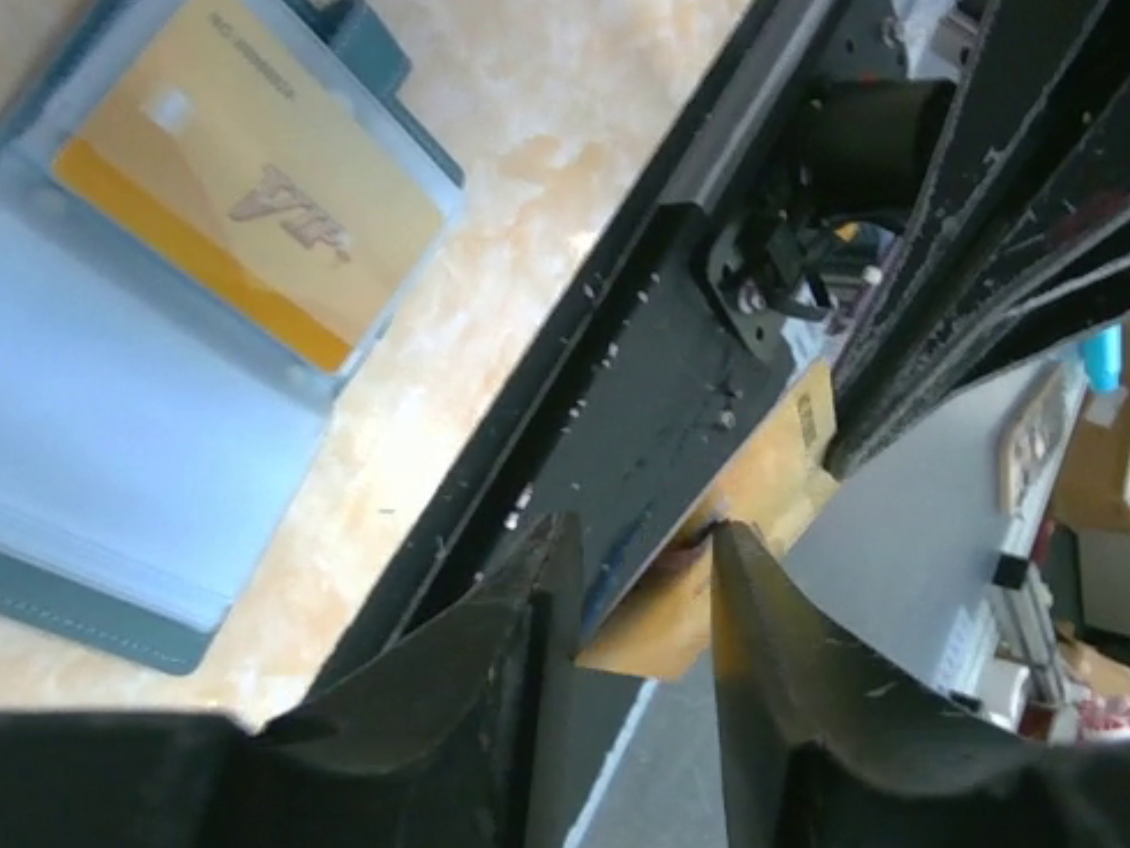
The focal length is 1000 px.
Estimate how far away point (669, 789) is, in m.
0.447
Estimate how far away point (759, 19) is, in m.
0.422
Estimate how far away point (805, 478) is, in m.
0.173
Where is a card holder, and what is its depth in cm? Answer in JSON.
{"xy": [42, 450], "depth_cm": 20.7}
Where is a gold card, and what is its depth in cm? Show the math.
Position in the image: (224, 157)
Edge pixels: (127, 71), (396, 289)
Span in pixels = √((396 - 127)² + (289 - 71)²) = 346 px
True span ≈ 8.3 cm
Depth = focal length × true span / span in pixels = 1000 × 8.3 / 346 = 24.0 cm
